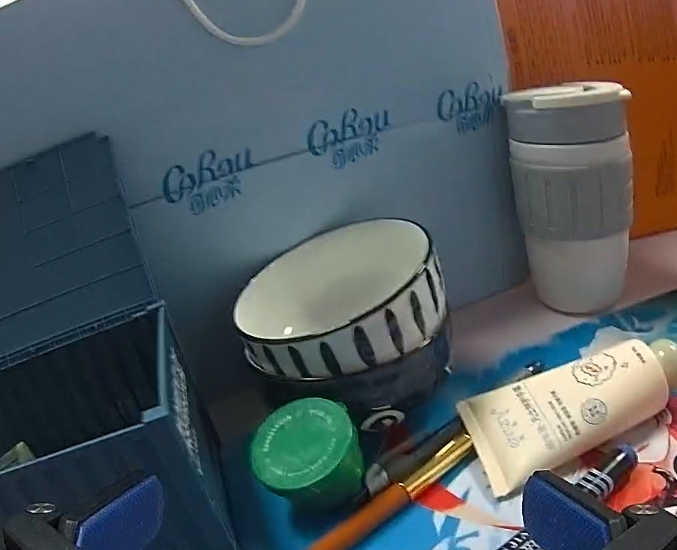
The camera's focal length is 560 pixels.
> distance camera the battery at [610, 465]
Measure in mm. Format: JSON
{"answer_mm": 206}
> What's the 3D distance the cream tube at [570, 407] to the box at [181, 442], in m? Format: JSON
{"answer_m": 0.168}
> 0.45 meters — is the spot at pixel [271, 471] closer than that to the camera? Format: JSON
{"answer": true}
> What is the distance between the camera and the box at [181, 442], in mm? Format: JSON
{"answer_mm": 179}
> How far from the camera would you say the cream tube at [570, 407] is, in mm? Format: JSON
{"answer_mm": 233}
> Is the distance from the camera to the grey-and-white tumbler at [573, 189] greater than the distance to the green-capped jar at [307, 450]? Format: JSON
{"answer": true}
